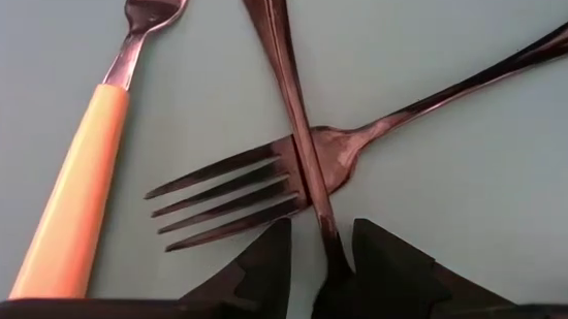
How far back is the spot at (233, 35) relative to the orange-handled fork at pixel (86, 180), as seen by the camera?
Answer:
2.6 centimeters
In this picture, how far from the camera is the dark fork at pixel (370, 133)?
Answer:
11.6 centimeters
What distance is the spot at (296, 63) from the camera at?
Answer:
12.8 centimeters
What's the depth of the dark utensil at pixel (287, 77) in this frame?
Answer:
12.4 centimeters
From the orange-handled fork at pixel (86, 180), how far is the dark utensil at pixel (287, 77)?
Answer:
7.6 centimeters
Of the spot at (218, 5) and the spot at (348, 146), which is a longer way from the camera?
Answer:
the spot at (218, 5)
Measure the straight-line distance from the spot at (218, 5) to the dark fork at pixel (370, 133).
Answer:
7.9 centimeters
